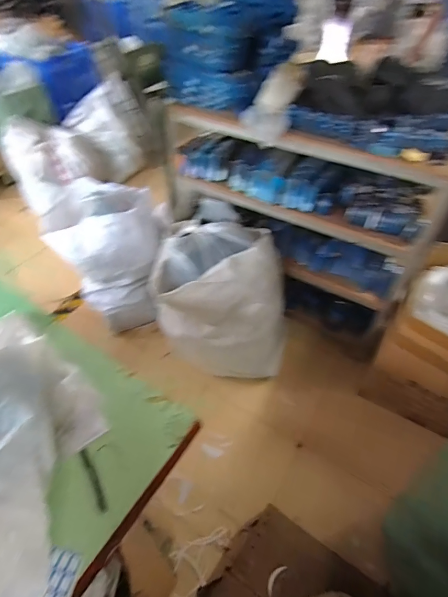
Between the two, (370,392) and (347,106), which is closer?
(347,106)

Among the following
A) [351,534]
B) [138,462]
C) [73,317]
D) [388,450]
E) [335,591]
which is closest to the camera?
[138,462]

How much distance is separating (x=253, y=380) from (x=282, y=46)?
4.521 feet

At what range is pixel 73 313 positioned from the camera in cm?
188.4

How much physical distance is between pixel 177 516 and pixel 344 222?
4.303 ft

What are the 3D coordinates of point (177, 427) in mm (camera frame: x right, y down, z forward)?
(-107, 297, 796)

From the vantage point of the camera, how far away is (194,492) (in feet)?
4.661

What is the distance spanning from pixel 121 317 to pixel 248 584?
125.7 centimetres

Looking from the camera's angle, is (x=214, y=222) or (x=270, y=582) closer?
(x=270, y=582)

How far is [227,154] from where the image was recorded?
1492 mm

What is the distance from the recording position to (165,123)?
1503 millimetres

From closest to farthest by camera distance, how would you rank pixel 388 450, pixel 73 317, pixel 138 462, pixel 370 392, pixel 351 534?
pixel 138 462
pixel 351 534
pixel 388 450
pixel 370 392
pixel 73 317

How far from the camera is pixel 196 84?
135.8 centimetres

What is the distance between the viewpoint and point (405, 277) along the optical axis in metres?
1.355

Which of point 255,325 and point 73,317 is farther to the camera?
point 73,317

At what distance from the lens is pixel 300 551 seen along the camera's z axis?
113.4cm

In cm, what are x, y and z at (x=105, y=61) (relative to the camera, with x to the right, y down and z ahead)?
(-63.6, -127.6, 186.9)

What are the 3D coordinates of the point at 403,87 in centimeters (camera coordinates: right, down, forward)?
(61.4, -72.3, 118.5)

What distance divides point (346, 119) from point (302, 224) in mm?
454

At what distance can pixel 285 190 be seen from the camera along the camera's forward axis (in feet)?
4.547

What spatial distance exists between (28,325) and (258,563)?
1.028 m

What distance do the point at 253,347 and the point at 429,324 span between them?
0.724m

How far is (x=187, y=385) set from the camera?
1.725 metres
